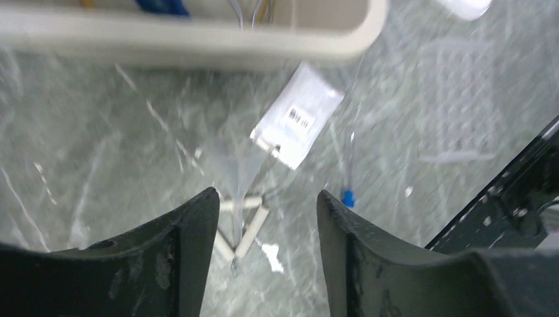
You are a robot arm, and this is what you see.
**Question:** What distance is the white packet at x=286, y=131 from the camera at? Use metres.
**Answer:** 0.288

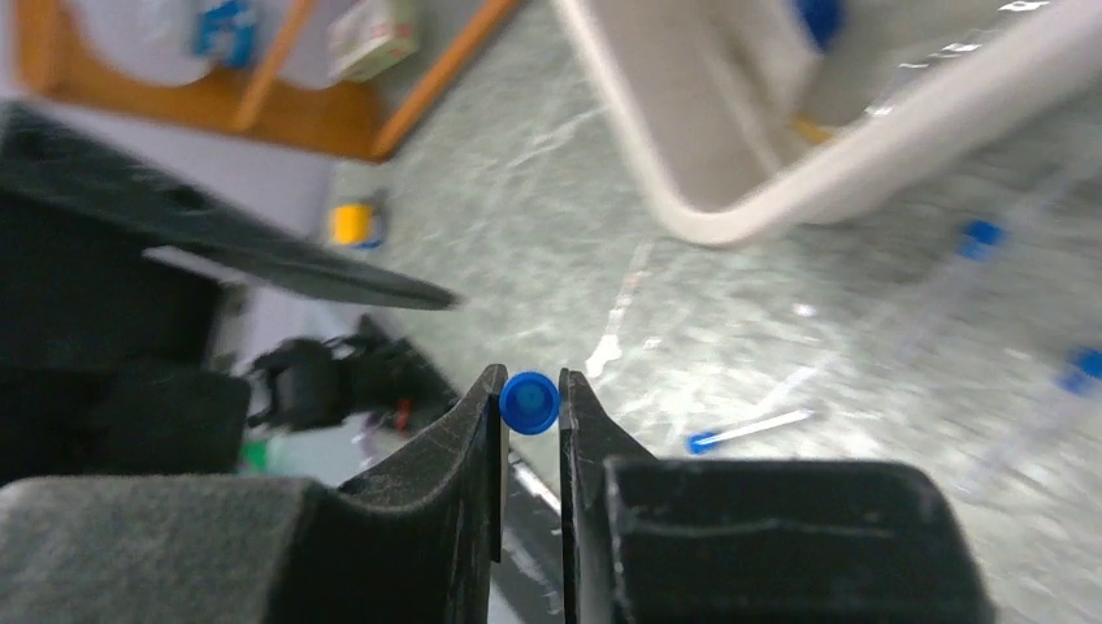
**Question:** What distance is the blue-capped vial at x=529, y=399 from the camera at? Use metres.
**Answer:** 0.121

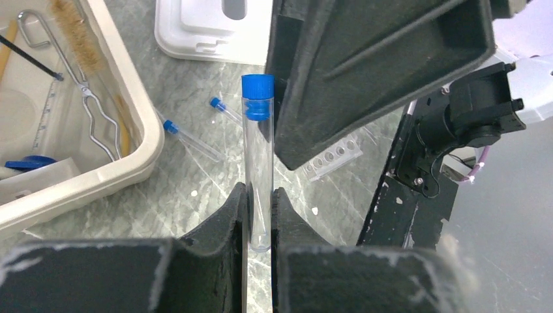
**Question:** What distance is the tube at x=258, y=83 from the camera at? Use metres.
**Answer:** 0.104

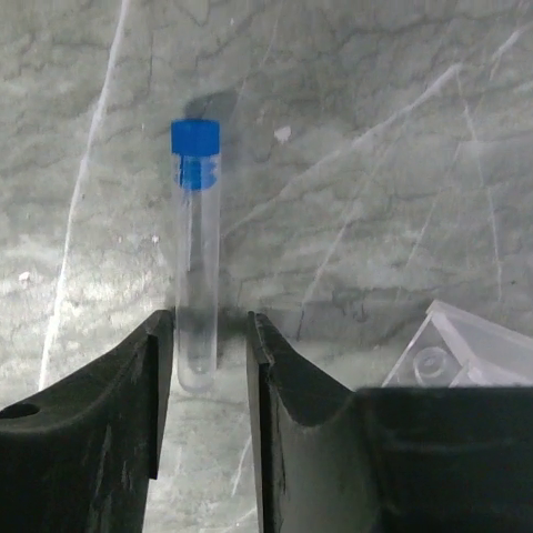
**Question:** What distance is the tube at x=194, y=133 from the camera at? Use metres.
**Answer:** 0.125

